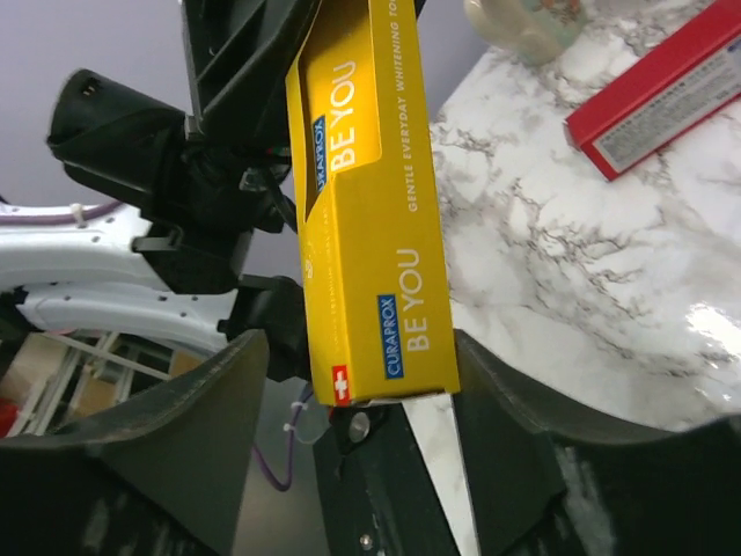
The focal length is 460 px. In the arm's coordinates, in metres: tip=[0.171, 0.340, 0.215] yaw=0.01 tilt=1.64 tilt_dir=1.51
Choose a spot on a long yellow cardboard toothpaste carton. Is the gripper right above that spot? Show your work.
Long yellow cardboard toothpaste carton: at (379, 321)
Going straight down, the gripper lands at: (355, 340)
Offset right in the image ~ 0.025 m
Offset up in the image ~ -0.015 m, ignoring height (the point only appears above the landing spot because of the viewpoint)
Image right, in the arm's axes = (cos(yaw), sin(yaw)) = (cos(0.01), sin(0.01)) = (1.000, 0.010)
Image up, in the arm's axes = (-sin(yaw), cos(yaw)) = (-0.010, 1.000)
Move = offset right * image right + offset up * image up = 0.025 * (1.000, 0.010) + (-0.015) * (-0.010, 1.000) = (0.025, -0.015) m
New position = tip + move = (0.171, 0.340) + (0.025, -0.015) = (0.196, 0.325) m
Length of the move = sqrt(0.025**2 + (-0.015)**2) = 0.029 m
Lined up (within 0.02 m)? 0.029 >= 0.02, so no
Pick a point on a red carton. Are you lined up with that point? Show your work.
Red carton: at (688, 78)
Going straight down, the gripper lands at: (355, 340)
Offset right in the image ~ 0.151 m
Offset up in the image ~ 0.207 m
Image right, in the arm's axes = (cos(yaw), sin(yaw)) = (cos(0.01), sin(0.01)) = (1.000, 0.010)
Image up, in the arm's axes = (-sin(yaw), cos(yaw)) = (-0.010, 1.000)
Move = offset right * image right + offset up * image up = 0.151 * (1.000, 0.010) + 0.207 * (-0.010, 1.000) = (0.149, 0.209) m
New position = tip + move = (0.171, 0.340) + (0.149, 0.209) = (0.320, 0.549) m
Length of the move = sqrt(0.149**2 + 0.209**2) = 0.257 m
Lined up (within 0.02 m)? 0.257 >= 0.02, so no
